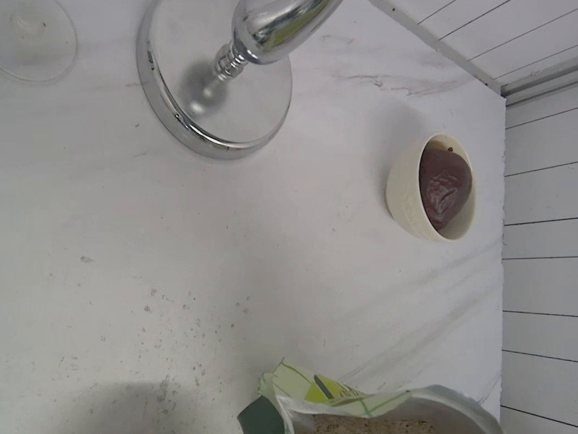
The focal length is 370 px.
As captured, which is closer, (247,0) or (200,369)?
(247,0)

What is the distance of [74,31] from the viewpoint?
26.1cm

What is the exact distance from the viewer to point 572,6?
0.570 meters

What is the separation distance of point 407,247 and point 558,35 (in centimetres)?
36.1

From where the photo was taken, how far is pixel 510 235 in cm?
71.4

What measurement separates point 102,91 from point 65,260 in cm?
12.4

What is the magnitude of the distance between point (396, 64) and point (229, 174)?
291mm

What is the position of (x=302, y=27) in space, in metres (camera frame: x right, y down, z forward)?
(0.006, -0.118, 0.268)

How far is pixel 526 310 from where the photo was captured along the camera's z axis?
67.1cm

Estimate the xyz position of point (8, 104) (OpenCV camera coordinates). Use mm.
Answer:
(-191, -73, 226)

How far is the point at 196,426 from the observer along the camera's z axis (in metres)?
0.289

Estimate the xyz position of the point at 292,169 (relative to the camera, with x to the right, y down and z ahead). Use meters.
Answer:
(0.000, -0.043, 0.388)

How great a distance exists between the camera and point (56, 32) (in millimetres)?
252

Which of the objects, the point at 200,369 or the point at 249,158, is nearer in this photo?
the point at 200,369

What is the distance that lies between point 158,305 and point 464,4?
522mm

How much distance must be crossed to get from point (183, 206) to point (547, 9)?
0.538 meters

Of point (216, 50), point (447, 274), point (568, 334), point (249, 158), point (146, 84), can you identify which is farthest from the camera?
point (568, 334)

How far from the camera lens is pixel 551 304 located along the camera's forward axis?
2.139 feet

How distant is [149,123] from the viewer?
0.293 m

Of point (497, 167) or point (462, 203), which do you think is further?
point (497, 167)

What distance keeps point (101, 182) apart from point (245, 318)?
166 millimetres

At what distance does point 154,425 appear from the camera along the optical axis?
26.6cm

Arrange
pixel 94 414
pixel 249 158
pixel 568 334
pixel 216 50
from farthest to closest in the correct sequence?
pixel 568 334 > pixel 249 158 > pixel 216 50 > pixel 94 414
